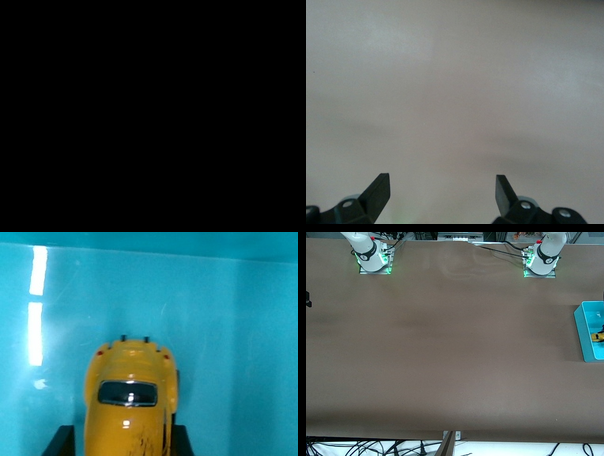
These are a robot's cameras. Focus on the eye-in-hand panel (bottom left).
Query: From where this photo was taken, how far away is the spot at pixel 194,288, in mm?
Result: Along the camera's viewing axis, the spot at pixel 194,288 is 181mm out.
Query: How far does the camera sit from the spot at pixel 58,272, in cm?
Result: The distance between the lens and the spot at pixel 58,272 is 17.0cm.
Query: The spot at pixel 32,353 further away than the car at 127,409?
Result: Yes
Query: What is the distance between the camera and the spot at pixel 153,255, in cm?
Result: The camera is separated from the spot at pixel 153,255 by 17.6cm.
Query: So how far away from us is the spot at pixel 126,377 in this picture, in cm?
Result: From the viewpoint of this photo, the spot at pixel 126,377 is 14.0cm away.
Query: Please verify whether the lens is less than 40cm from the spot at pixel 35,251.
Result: Yes
